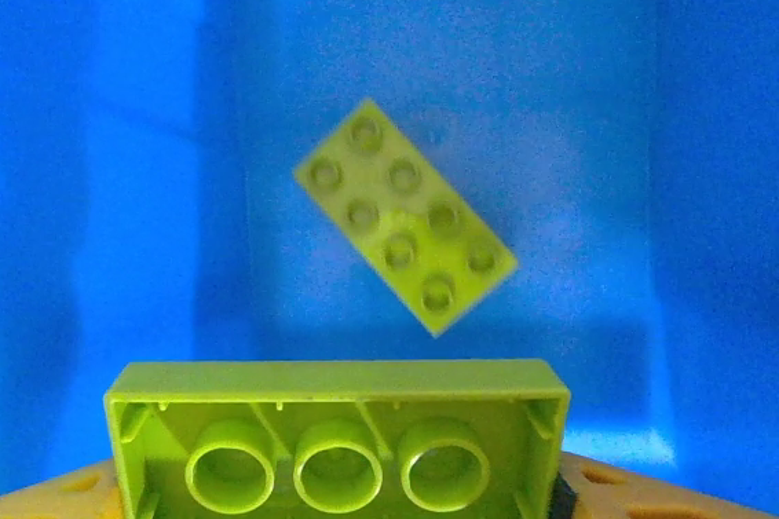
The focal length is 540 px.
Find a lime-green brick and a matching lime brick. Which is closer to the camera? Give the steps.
Lime-green brick: pixel (337, 478), depth ≈ 8.4 cm
Matching lime brick: pixel (403, 214), depth ≈ 15.4 cm
Depths: 8.4 < 15.4
Closer: lime-green brick
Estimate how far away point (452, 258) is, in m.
0.152
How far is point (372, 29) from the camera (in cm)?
17.1
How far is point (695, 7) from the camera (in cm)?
13.7
